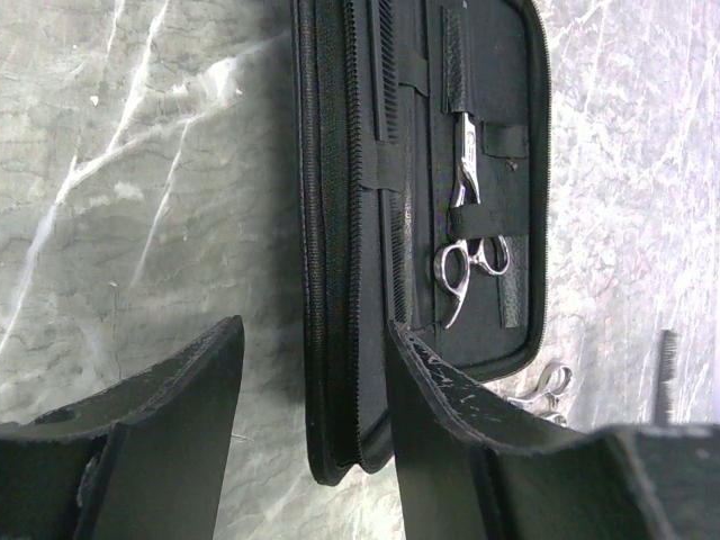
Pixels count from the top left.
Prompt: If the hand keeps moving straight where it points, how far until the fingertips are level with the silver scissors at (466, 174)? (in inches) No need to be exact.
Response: 5

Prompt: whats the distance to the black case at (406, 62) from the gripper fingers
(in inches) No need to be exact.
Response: 6

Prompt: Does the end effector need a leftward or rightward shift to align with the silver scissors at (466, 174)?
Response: right

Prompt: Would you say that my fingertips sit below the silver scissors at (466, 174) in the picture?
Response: yes

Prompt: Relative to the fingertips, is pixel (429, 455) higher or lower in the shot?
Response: lower

